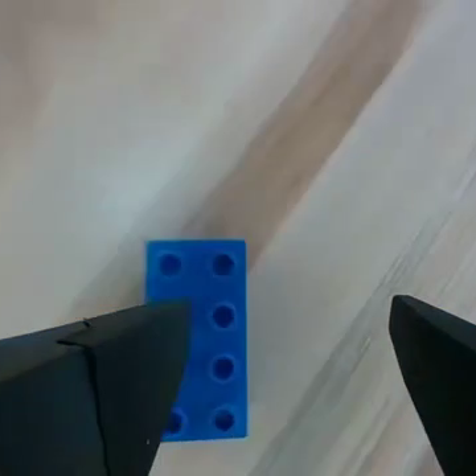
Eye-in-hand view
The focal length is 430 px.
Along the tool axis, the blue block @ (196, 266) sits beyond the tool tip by 0.029 m.
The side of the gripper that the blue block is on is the left.
